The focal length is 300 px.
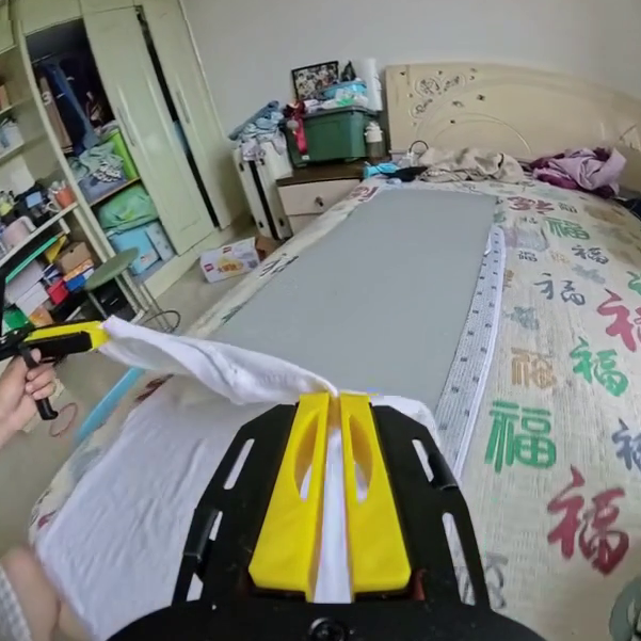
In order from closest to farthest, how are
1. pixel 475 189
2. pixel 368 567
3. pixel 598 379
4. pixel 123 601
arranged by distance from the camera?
pixel 368 567 < pixel 123 601 < pixel 598 379 < pixel 475 189

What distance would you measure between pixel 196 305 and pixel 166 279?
2.590 feet

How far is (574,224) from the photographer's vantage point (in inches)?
41.16

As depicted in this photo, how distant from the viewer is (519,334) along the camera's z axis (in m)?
0.577

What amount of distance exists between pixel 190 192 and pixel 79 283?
4.547 feet

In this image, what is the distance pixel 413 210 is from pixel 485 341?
2.839 ft

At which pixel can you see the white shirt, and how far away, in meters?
(141, 492), 0.410 meters

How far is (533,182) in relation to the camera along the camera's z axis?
1.560 metres

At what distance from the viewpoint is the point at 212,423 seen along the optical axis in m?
0.508

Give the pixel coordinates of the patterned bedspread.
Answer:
(631,352)

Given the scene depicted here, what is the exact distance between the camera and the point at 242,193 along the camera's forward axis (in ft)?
11.365

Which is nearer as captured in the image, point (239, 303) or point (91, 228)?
point (239, 303)

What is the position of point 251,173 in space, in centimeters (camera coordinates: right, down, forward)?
(-57.9, -126.6, 245.6)

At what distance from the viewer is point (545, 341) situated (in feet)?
1.783

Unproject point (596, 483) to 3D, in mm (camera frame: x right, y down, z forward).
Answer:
(427, 214, 288)

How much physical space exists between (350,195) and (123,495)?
67.88 inches

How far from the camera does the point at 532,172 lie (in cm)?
166.7

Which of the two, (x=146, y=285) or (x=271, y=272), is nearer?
(x=271, y=272)

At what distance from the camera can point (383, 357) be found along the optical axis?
0.585 m
